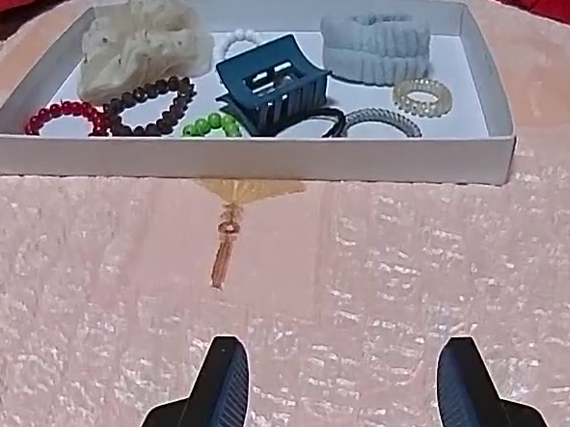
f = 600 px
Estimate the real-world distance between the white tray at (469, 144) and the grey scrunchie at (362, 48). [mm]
130 millimeters
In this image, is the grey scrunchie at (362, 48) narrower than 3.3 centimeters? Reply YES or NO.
NO
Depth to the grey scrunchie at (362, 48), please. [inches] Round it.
16 inches
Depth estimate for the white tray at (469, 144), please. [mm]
326 millimeters
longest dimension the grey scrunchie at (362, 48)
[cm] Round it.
8 centimeters
